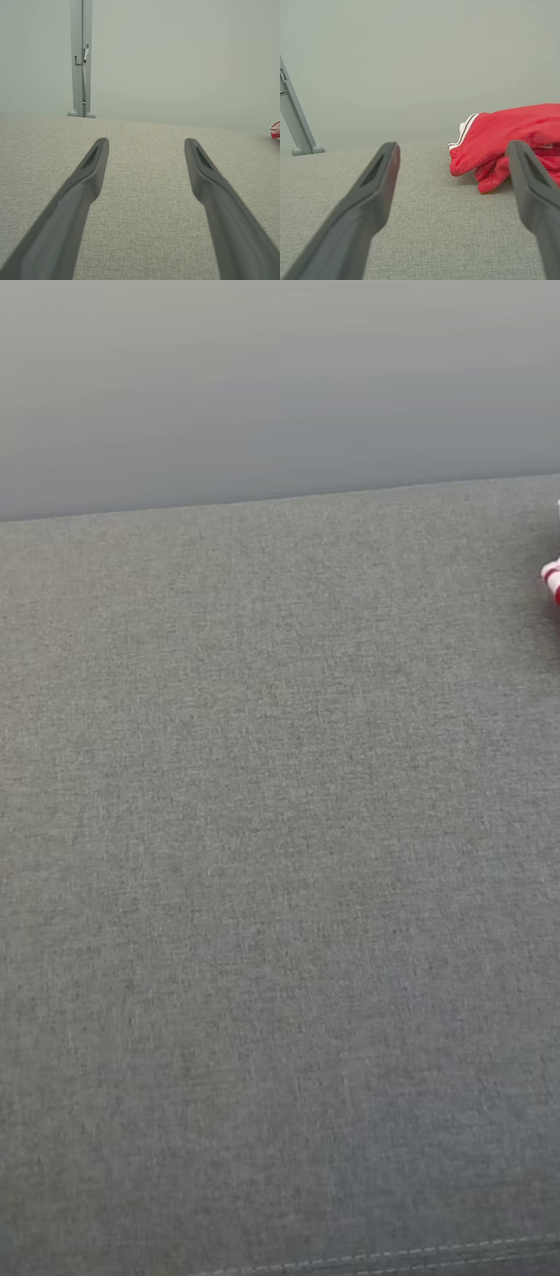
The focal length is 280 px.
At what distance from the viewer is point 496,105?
2.371 feet

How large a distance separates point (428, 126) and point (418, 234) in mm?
520

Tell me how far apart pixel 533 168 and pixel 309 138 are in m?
0.901

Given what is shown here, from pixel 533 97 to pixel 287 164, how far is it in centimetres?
58.0

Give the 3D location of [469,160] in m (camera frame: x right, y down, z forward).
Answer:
(0.062, 0.026, 0.339)

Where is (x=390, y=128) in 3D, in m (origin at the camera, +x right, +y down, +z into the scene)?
(-0.084, -0.036, 0.823)

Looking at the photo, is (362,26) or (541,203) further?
(362,26)

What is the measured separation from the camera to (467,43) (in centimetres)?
66.6

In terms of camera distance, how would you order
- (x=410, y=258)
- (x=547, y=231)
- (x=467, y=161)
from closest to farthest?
1. (x=547, y=231)
2. (x=410, y=258)
3. (x=467, y=161)

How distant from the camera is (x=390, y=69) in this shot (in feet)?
2.434

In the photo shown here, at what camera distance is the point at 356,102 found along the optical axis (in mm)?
809

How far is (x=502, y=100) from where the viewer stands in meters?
0.714

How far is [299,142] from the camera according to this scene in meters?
0.905

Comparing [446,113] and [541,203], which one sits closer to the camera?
[541,203]

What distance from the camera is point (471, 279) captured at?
24.3cm

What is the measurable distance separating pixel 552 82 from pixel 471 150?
1.451 ft

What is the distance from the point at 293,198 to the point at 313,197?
0.032 metres

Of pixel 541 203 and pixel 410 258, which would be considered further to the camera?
pixel 410 258

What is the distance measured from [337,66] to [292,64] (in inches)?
5.32

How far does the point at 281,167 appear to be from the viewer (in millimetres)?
527

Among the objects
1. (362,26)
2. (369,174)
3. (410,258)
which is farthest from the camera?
(362,26)

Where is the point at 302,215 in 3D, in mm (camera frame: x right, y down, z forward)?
(-147, 96, 367)

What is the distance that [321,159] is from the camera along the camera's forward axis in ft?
1.714
